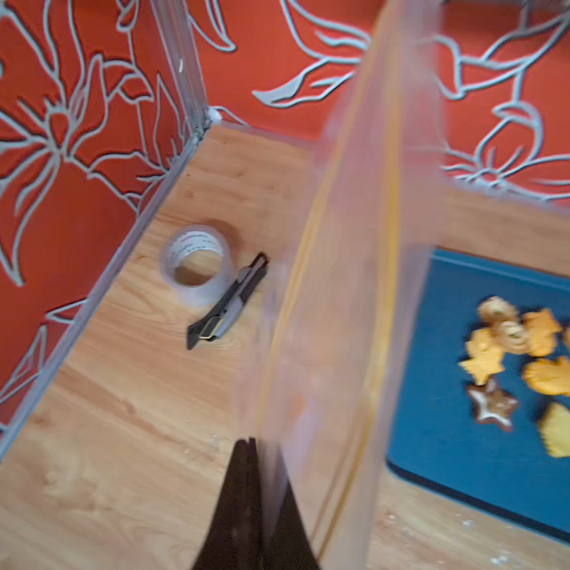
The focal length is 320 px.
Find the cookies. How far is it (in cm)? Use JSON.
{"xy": [558, 380], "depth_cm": 34.0}
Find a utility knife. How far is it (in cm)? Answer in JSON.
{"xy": [229, 300], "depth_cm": 41.1}
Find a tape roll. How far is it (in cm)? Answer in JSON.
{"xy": [197, 265], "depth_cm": 45.2}
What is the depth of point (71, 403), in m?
0.38
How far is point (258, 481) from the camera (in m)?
0.08
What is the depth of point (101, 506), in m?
0.34
